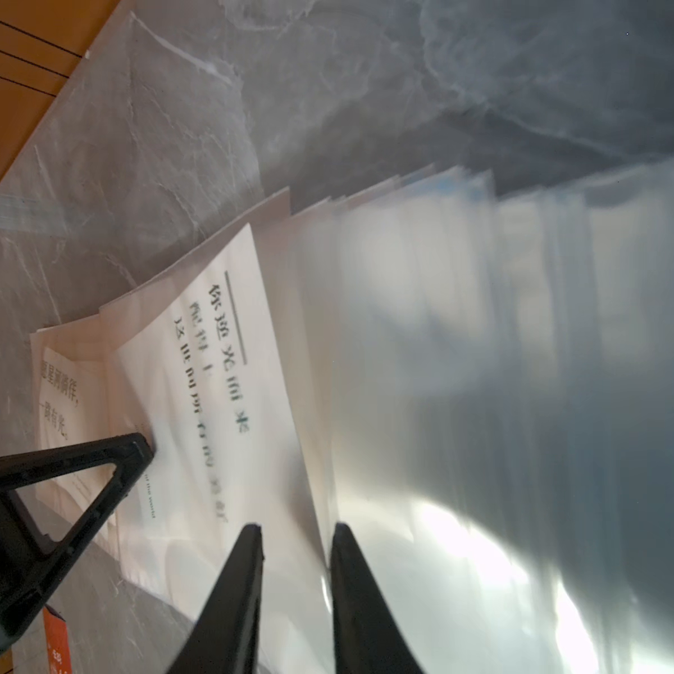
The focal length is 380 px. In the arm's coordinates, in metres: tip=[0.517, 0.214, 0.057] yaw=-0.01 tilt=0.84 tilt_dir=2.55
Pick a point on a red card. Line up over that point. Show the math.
Red card: at (53, 621)
Going straight down, the gripper lands at: (357, 505)
Error right in the image ≈ -0.375 m
Error up in the image ≈ -0.245 m
Image right, in the arm's axes = (cos(yaw), sin(yaw)) = (cos(-0.01), sin(-0.01)) = (1.000, -0.010)
Image up, in the arm's axes = (-sin(yaw), cos(yaw)) = (0.010, 1.000)
Move = error right × image right + error up × image up = -0.375 × (1.000, -0.010) + (-0.245) × (0.010, 1.000) = (-0.377, -0.241) m
New position = tip + move = (0.517, 0.214) + (-0.377, -0.241) = (0.140, -0.027) m
Length of the move = √((-0.377)² + (-0.241)²) = 0.447 m
Lined up already (within 0.02 m)? 0.447 ≥ 0.02, so no
